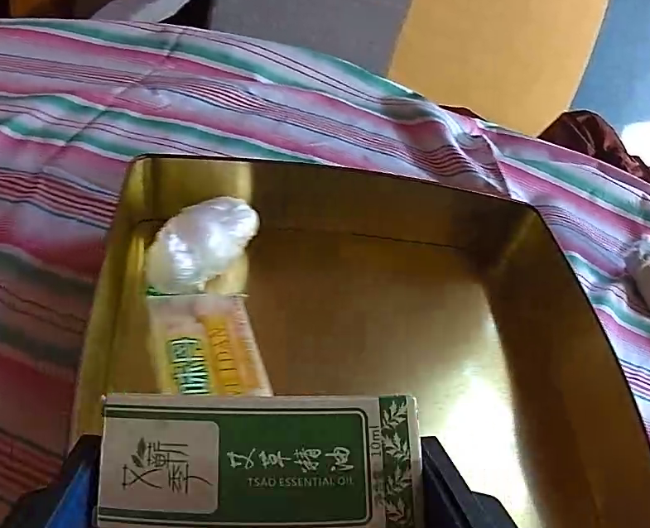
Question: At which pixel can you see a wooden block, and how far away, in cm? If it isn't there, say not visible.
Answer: not visible

Question: How far does the camera sit from the gold tin tray located at (x=549, y=307) in cm? If it isn't there, say not visible.
Answer: 32.1 centimetres

Question: What distance separates the yellow snack packet located at (x=205, y=351) from point (x=140, y=342) in cm? If it isn't there, say not visible.
Answer: 4.3 centimetres

